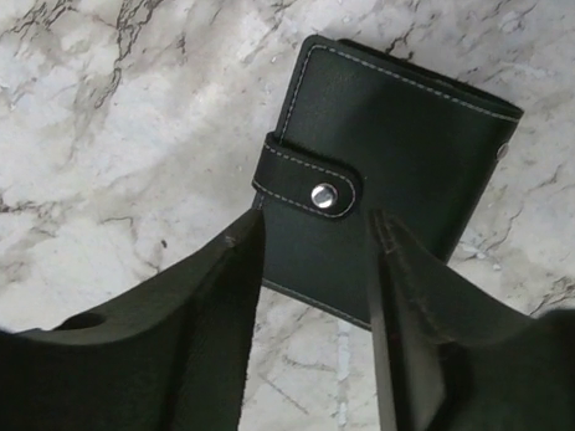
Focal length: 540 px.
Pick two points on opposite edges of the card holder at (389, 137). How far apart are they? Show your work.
True span ≈ 10.3 cm
Edges: (318, 306), (418, 66)
Span in the image = √((418 - 318)² + (306 - 66)²) = 260 px
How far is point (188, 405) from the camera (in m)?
0.08
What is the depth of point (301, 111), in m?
0.19
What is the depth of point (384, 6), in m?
0.19
